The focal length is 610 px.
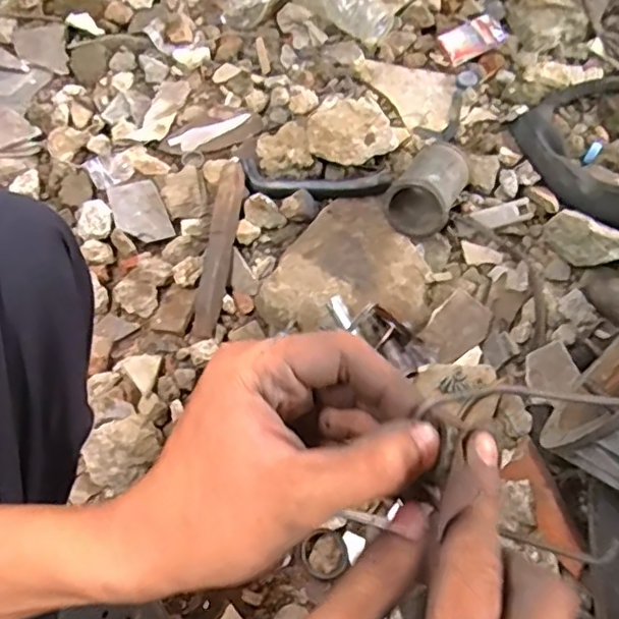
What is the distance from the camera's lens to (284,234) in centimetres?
80.0

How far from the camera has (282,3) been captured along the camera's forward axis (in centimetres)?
91.9

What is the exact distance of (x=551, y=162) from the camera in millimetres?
797

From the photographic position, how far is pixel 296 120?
0.84m

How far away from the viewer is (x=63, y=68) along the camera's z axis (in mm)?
880

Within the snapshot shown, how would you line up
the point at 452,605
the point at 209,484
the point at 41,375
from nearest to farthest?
1. the point at 452,605
2. the point at 209,484
3. the point at 41,375

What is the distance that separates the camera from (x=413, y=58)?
909 millimetres

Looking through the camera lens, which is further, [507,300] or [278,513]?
[507,300]

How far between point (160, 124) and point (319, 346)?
71.2 cm

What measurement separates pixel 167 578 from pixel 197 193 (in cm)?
65.0

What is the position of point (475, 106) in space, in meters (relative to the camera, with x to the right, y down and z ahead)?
(0.237, -0.290, 0.871)

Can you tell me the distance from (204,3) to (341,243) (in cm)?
46.1

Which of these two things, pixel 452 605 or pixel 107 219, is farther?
pixel 107 219

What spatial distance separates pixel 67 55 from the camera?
2.898 ft

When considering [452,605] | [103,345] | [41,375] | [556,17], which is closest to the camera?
[452,605]

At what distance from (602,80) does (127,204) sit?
2.208 feet

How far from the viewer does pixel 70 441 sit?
0.37 meters

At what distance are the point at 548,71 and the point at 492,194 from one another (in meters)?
0.22

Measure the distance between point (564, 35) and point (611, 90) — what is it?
0.351 ft

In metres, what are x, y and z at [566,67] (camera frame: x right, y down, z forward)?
(0.369, -0.347, 0.877)

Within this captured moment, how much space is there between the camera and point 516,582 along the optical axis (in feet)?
0.66

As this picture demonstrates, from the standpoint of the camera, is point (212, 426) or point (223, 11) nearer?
point (212, 426)

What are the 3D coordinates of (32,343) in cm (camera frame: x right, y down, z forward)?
(-15.2, 1.9, 33.5)
